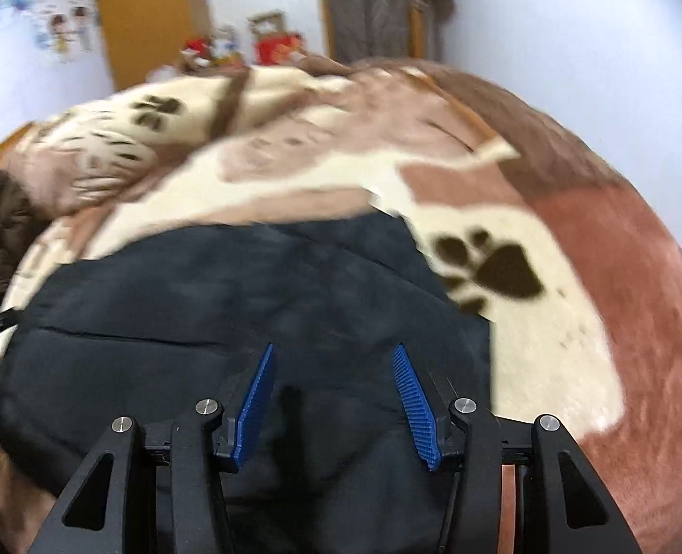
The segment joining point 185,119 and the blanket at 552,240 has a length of 70.1 centimeters.
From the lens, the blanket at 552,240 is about 25.4 centimeters away.
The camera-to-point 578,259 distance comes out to 22.7 centimeters.
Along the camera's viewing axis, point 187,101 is 53.1 centimeters out.
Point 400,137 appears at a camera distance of 48.9 centimeters.
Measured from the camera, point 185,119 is 52.4 centimeters away.
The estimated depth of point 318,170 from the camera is 43.5 centimeters.
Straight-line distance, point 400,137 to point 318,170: 17.6 centimeters.
